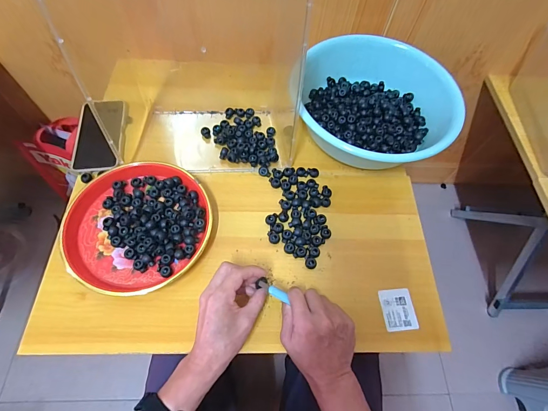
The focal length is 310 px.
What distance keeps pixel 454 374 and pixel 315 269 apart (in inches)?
31.44

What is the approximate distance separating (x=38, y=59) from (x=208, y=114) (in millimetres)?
417

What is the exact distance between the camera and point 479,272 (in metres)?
0.971

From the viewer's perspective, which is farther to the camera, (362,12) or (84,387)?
(84,387)

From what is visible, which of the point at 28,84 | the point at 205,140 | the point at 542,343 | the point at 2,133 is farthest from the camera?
the point at 542,343

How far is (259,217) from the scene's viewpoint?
0.512 metres

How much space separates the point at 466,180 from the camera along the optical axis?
1041 mm

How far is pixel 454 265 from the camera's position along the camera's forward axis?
1.018 metres

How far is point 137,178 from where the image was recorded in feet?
1.711

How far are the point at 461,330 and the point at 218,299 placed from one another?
91.9cm

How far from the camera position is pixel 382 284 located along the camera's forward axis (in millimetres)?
478

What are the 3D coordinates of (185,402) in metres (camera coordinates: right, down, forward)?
(-0.101, 0.222, 0.347)

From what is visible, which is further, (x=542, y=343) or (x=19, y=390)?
(x=542, y=343)

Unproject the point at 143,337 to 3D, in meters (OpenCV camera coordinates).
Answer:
(-0.183, 0.185, 0.429)

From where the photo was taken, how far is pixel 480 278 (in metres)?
0.960

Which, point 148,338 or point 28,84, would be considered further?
point 28,84

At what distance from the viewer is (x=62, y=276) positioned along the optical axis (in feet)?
1.484

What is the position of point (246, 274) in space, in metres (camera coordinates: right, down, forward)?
(-0.036, 0.091, 0.399)

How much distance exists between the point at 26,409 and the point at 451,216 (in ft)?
4.489

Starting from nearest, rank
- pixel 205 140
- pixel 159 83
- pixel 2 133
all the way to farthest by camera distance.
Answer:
pixel 205 140, pixel 159 83, pixel 2 133

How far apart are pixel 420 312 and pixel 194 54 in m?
0.663

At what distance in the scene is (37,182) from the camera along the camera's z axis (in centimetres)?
97.1

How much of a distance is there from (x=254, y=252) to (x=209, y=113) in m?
0.302
